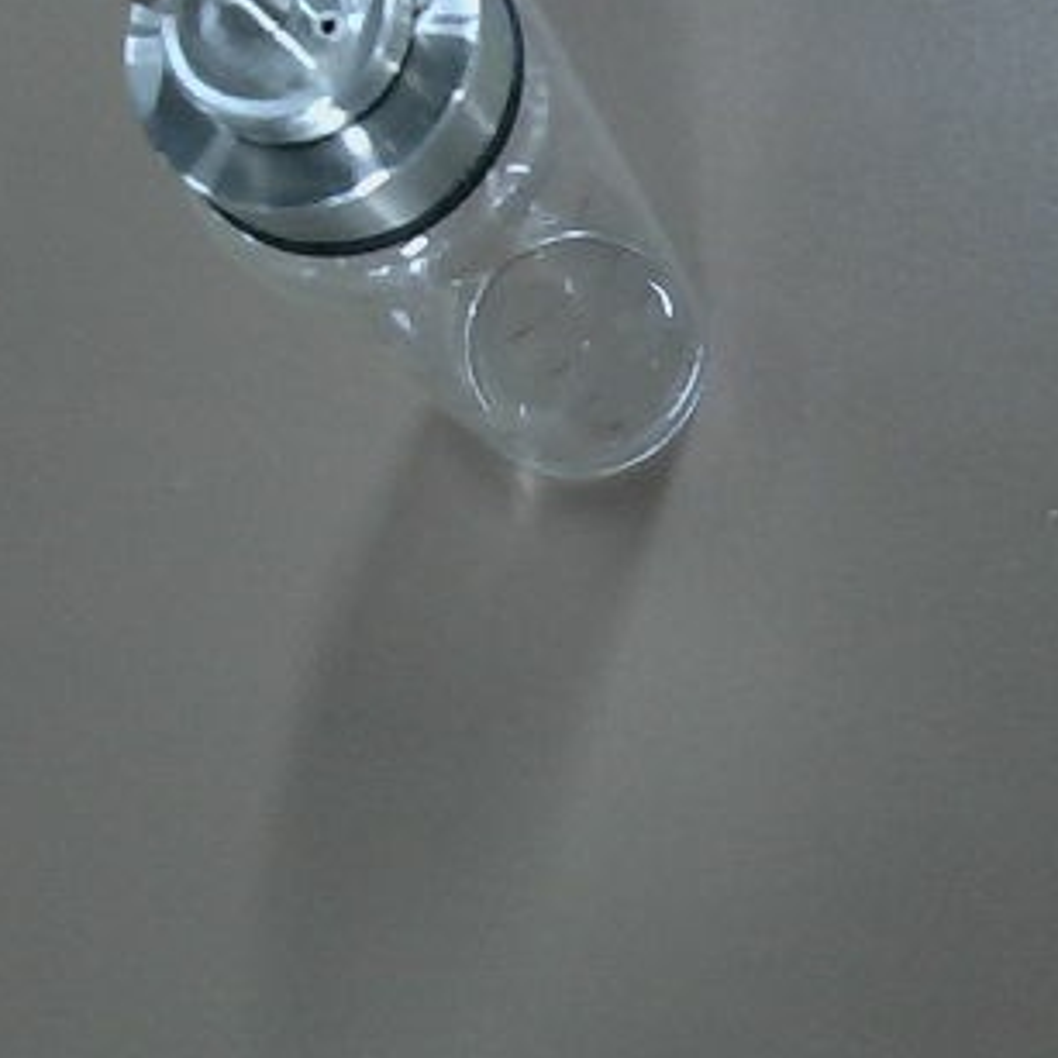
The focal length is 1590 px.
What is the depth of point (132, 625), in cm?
37.2
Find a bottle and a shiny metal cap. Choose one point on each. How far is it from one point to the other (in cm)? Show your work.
Bottle: at (373, 115), depth ≈ 20.9 cm
Shiny metal cap: at (322, 36), depth ≈ 20.4 cm
Gap in the image plane ≈ 1.1 cm
Depth gap = 20.9 − 20.4 = 0.5 cm
Total distance = √(gap in the image plane² + depth gap²) = √(1.1² + 0.5²) = 1.2 cm
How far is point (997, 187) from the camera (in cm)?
36.5
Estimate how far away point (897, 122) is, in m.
0.37
